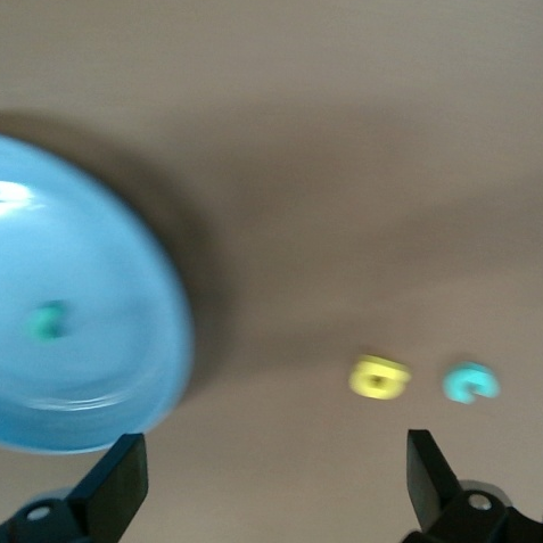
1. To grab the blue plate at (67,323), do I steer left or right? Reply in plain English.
To grasp the blue plate at (67,323), the jaws have to slide left.
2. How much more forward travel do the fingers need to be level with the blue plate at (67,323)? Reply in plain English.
For the fingertips to be even with the blue plate at (67,323), the arm must advance 9.4 cm.
